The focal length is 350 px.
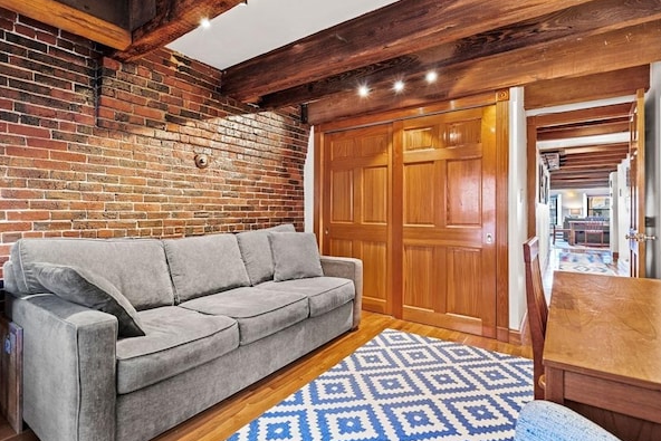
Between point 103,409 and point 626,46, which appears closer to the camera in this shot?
point 103,409

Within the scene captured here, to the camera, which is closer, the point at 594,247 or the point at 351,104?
the point at 351,104

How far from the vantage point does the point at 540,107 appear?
3.69 m

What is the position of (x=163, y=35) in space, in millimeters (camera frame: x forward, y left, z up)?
(2148, 1029, 1142)

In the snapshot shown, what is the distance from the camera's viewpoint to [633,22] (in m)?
2.14

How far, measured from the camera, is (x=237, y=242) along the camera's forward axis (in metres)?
3.05

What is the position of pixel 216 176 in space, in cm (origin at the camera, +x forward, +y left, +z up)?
(325, 106, 40)

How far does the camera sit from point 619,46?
2.70 metres

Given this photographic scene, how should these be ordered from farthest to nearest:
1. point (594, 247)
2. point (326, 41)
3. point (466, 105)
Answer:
1. point (594, 247)
2. point (466, 105)
3. point (326, 41)

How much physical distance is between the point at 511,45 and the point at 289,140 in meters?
2.37

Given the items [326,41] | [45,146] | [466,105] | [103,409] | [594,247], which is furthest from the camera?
[594,247]

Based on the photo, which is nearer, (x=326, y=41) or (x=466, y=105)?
(x=326, y=41)

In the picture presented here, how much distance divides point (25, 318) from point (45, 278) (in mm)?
235

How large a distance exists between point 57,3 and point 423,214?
317 centimetres

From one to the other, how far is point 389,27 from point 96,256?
2.31 meters

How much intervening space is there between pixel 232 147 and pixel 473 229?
2.41 metres

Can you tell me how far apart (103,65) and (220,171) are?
1.21 meters

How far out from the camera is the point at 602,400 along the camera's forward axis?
32.3 inches

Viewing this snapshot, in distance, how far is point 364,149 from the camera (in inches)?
157

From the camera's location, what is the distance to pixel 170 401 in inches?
68.3

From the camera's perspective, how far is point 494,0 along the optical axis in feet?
6.26

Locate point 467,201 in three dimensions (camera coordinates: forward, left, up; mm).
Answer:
(3343, -1276, 178)

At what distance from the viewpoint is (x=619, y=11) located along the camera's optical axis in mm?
2138
